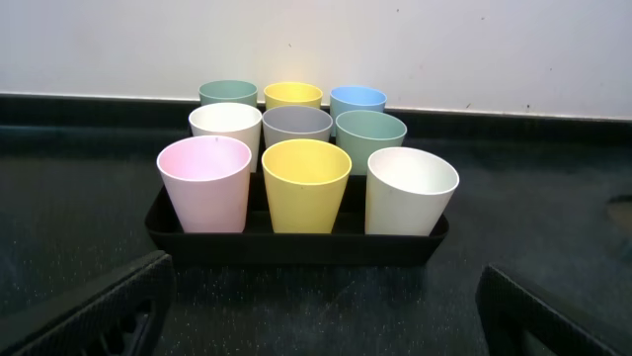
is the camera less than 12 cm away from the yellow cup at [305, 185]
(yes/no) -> No
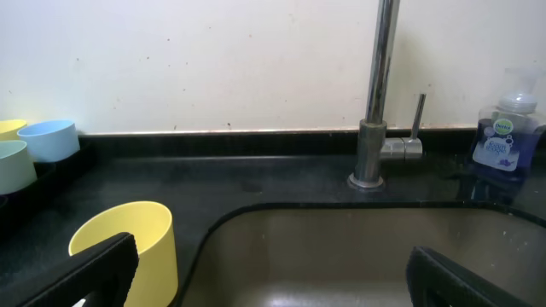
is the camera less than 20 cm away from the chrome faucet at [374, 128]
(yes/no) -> No
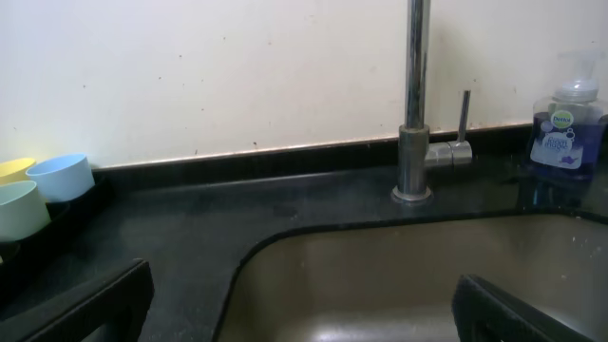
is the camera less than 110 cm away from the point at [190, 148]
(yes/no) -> Yes
